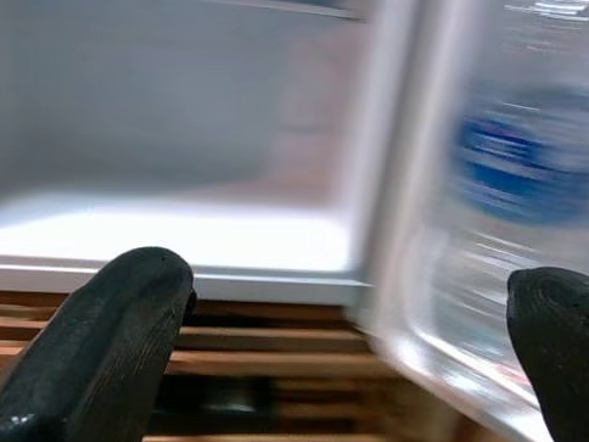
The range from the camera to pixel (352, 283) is 38.3 cm.
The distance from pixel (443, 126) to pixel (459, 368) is 10.6 cm.
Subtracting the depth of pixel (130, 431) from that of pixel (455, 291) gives 13.2 cm.
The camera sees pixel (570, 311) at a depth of 7.7 cm.
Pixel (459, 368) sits 21.4 cm from the camera.
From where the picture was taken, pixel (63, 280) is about 37.8 cm away.
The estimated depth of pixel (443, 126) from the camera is 19.1 cm.
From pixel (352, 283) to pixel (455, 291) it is 18.2 cm.
